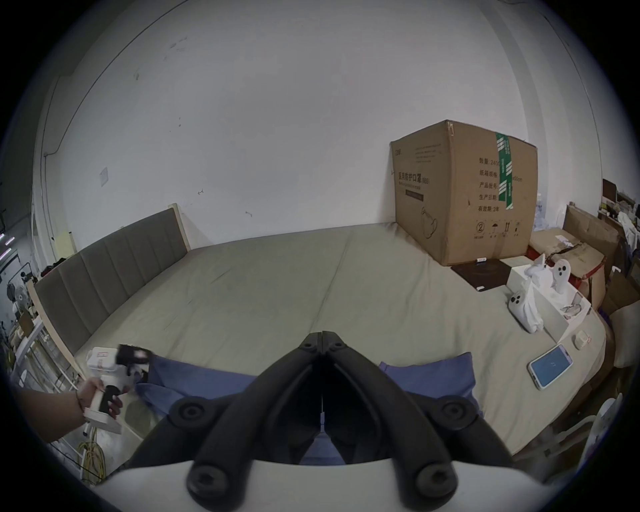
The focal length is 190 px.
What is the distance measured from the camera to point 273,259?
0.819 meters

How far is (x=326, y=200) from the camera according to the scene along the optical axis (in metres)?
1.104

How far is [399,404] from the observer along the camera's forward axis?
1.85 inches

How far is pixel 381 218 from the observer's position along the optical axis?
113.2cm

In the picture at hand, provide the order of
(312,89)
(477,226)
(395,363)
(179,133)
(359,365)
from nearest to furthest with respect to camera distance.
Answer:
(359,365), (395,363), (477,226), (312,89), (179,133)

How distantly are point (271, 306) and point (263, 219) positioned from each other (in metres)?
0.787

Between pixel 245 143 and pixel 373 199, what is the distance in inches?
33.78

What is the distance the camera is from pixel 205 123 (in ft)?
2.916

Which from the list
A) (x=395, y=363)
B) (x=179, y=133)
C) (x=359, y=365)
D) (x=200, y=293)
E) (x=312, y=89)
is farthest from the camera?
(x=179, y=133)

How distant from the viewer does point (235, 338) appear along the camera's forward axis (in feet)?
1.343

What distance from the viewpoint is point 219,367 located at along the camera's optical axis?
329 millimetres

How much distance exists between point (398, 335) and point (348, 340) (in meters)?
0.111

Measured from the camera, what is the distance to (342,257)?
74.7 centimetres

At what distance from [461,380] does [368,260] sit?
527 mm

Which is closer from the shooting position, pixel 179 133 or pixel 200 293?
pixel 200 293

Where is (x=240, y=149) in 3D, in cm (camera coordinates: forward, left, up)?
(97.7, 48.5, 65.8)

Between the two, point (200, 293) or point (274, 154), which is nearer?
point (200, 293)

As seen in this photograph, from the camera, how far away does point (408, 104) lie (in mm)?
812

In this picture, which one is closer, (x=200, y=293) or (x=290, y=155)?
(x=200, y=293)

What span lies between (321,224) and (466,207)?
829 millimetres

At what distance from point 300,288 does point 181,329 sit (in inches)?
15.74

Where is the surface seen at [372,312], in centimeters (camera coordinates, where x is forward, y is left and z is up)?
(44.2, -13.0, -13.7)

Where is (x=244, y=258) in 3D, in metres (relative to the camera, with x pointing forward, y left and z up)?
(0.889, 0.373, -0.009)
